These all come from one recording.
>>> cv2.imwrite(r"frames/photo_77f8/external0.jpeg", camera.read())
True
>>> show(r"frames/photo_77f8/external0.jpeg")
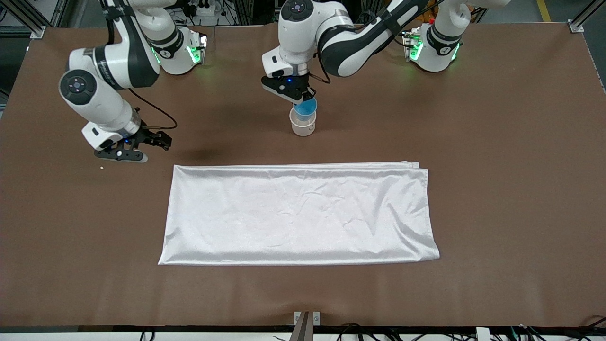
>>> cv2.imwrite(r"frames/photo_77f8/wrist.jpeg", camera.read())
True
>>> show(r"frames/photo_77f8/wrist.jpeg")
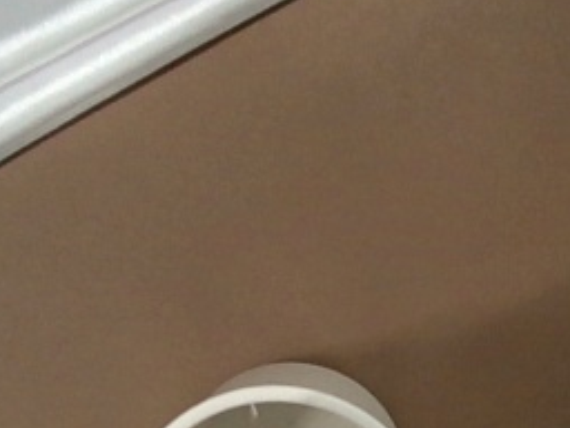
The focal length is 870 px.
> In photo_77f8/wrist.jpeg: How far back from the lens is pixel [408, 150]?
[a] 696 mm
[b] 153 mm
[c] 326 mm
c
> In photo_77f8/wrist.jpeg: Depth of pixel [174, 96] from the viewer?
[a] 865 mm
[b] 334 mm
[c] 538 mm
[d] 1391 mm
b
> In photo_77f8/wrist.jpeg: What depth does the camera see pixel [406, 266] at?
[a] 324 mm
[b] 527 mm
a
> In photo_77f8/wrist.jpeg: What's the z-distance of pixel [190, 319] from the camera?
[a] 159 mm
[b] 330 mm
b
